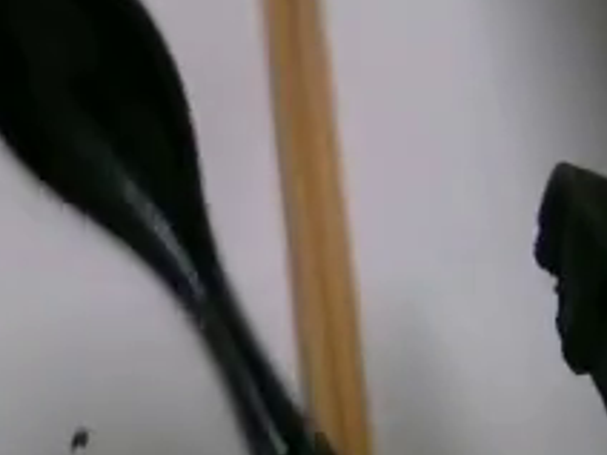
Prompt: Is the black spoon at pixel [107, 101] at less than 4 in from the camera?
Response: No.

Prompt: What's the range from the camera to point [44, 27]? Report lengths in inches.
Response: That's 7.7 in.

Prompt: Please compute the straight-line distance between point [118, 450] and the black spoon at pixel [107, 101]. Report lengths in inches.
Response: Just about 3.0 in.

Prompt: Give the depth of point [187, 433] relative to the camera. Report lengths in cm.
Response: 19.8 cm from the camera.

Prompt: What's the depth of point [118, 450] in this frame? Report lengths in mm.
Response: About 192 mm.

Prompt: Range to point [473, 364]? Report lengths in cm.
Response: Looks like 22.3 cm.

